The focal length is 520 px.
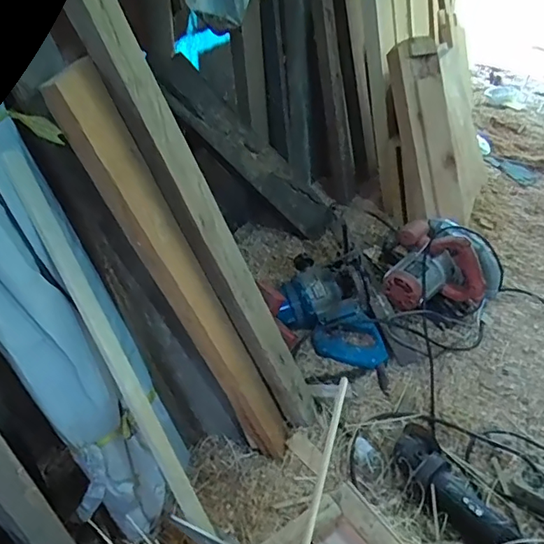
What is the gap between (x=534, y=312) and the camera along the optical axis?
48.74 inches

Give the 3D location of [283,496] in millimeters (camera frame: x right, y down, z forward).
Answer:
(19, 368, 855)

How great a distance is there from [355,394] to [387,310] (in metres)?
0.204

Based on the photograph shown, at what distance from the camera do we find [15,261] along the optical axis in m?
0.605

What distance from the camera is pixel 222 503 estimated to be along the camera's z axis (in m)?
0.837

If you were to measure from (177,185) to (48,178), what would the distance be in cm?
16.9

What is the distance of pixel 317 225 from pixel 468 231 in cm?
38.1

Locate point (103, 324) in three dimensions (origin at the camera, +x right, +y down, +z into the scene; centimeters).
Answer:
(-21.7, 6.8, 66.8)

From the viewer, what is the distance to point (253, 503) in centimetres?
83.4

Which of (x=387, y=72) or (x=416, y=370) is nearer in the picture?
(x=416, y=370)

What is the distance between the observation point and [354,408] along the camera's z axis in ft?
3.230

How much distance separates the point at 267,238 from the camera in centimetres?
139.5

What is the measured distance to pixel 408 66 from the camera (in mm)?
1225

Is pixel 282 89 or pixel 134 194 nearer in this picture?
pixel 134 194

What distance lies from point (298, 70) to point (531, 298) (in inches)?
32.57

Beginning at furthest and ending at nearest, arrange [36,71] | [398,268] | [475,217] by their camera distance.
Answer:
[475,217], [398,268], [36,71]

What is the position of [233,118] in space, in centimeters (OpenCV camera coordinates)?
(-9.3, -36.7, 124.6)

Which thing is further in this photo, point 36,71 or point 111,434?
point 111,434

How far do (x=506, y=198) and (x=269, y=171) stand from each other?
866 mm

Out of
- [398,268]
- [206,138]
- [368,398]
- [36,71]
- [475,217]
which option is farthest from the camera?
[475,217]

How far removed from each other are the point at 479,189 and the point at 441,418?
951 mm

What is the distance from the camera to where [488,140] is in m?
2.034

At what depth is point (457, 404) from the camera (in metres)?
1.020
